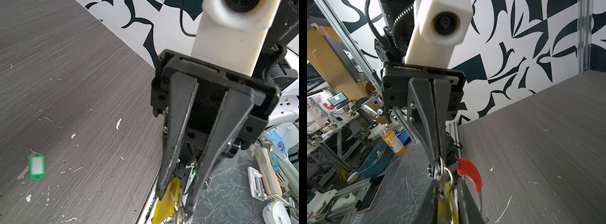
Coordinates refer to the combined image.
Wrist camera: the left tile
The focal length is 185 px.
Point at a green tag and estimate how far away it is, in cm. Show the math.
Pixel: (36, 167)
Opposite edges: (37, 152), (37, 180)
Size in the image = 180 - 152 = 28 px
Actual size ≈ 4.9 cm
Distance from the camera = focal length × actual size / size in the image = 185 × 4.9 / 28 = 32.4 cm
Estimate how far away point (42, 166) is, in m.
0.346
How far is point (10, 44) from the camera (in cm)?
42.0
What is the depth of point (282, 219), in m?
0.604
